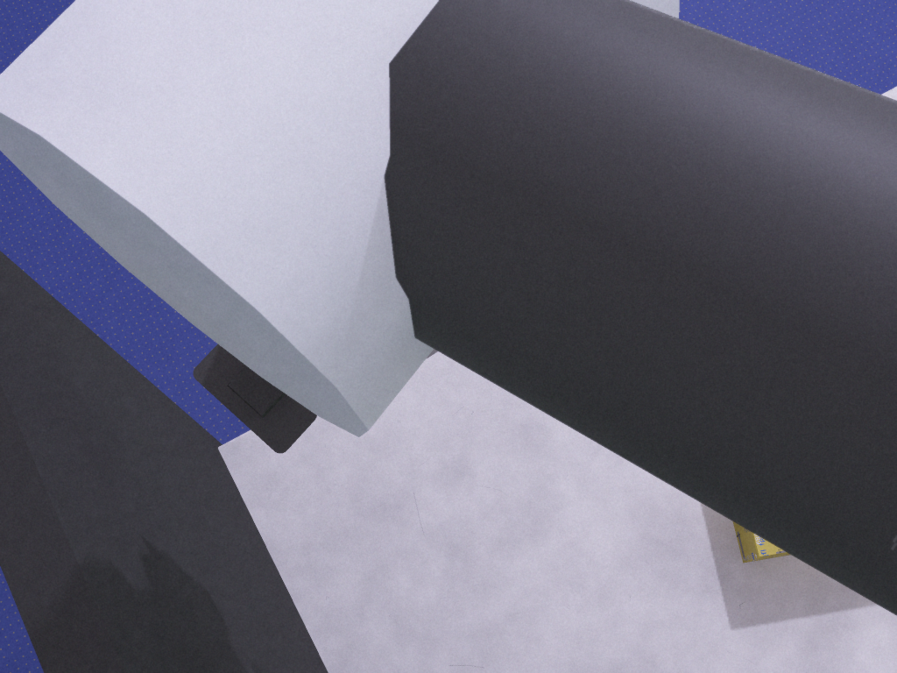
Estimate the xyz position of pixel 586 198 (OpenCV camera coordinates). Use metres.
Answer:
(0.021, -0.021, 0.153)

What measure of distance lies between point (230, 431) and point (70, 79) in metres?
1.22

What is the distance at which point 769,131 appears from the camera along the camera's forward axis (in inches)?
5.84

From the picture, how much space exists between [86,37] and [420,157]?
0.198ft

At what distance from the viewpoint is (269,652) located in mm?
506

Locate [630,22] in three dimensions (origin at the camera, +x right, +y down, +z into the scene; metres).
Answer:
(0.030, -0.052, 0.167)

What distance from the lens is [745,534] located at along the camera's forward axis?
2.225 feet

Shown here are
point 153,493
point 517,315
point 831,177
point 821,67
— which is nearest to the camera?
point 831,177

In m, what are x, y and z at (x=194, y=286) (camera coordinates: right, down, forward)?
(-0.047, -0.009, 0.188)

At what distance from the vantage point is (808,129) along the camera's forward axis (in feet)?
0.48

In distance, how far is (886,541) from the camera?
0.464 ft

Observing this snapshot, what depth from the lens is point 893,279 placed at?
0.14 m

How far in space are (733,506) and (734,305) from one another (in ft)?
0.12

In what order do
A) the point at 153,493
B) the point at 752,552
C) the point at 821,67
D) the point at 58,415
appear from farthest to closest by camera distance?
the point at 821,67 > the point at 752,552 > the point at 153,493 > the point at 58,415

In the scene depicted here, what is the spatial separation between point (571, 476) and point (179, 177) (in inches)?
23.05

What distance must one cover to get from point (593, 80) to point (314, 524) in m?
0.58

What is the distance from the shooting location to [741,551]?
27.26 inches

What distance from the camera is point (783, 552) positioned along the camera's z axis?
2.160 feet

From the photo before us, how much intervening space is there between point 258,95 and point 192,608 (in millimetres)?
285

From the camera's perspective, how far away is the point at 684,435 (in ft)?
0.51

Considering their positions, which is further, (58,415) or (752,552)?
(752,552)

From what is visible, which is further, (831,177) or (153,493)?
(153,493)

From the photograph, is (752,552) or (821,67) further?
(821,67)
